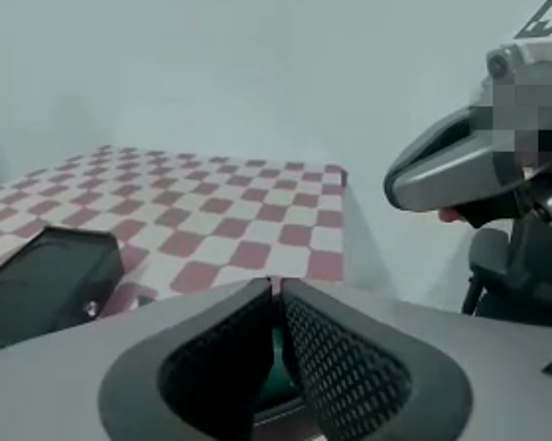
From the camera, how far is the spot at pixel (30,290)? Answer: 346 millimetres
Taking depth into account, what's the distance between the spot at (265,36) and the spot at pixel (30,290)? Answer: 932 millimetres
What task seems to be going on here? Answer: Unclear, perhaps tabletop handling with grippers
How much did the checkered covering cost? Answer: The photo can't show what the covering cost, so I can't tell.
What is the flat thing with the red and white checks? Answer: It looks like a table surface with a checkered covering.
For this image, determine the depth of the spot at (265,36). Answer: 860 millimetres
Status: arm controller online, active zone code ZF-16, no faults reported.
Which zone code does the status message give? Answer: ZF-16
